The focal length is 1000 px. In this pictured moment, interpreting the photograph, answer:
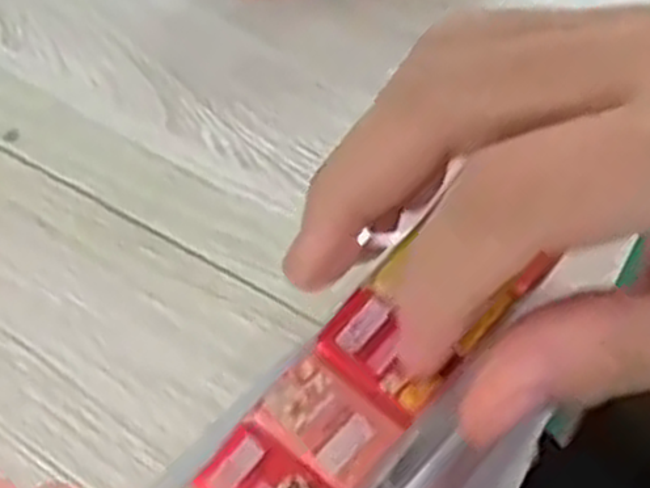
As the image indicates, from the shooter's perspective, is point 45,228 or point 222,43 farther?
point 222,43

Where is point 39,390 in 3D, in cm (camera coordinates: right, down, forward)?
(-9.7, 4.9, 34.6)

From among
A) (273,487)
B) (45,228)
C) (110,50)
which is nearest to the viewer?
(273,487)

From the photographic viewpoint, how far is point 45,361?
35.1 centimetres

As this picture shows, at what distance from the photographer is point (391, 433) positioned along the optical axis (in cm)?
19.0

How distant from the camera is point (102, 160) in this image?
0.40m

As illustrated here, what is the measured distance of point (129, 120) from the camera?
0.41 metres

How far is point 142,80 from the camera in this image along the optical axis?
42.2 cm

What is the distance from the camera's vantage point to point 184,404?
34.4cm

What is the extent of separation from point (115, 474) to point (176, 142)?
5.42 inches

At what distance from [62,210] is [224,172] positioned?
6.4 cm

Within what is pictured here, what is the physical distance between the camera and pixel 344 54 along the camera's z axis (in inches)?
17.11

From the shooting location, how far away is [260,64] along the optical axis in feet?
1.41

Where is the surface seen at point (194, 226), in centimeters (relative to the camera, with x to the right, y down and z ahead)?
(-5.0, -0.7, 38.3)

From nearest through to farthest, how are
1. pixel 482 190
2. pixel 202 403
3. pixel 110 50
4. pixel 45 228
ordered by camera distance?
pixel 482 190, pixel 202 403, pixel 45 228, pixel 110 50

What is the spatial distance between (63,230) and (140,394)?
7.6 centimetres

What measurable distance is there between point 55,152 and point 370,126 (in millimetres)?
239

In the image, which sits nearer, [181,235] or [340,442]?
[340,442]

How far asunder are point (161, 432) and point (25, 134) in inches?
5.62

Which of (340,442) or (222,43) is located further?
(222,43)

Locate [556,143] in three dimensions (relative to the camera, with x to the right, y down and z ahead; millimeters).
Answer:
(38, -17, 164)

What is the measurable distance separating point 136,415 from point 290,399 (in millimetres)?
158

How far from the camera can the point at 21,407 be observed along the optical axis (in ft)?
1.12
